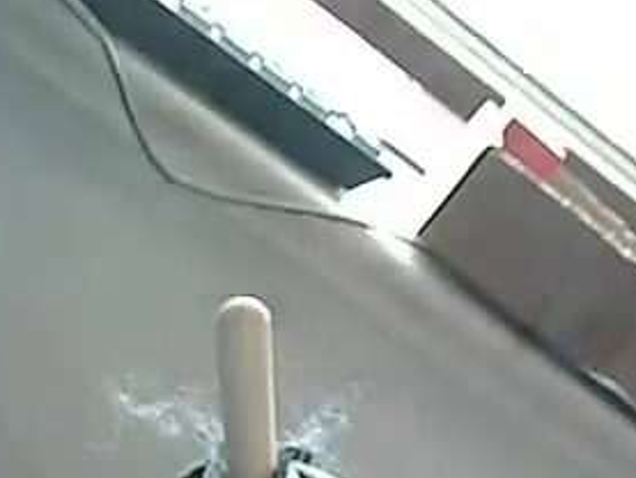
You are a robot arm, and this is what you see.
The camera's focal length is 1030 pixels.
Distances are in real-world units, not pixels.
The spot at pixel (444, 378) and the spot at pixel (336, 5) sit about 40.8cm from each other.
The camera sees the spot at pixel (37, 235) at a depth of 46.9cm.
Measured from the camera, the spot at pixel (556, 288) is 44.4cm away.
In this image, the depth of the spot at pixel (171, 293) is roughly 47.3cm.
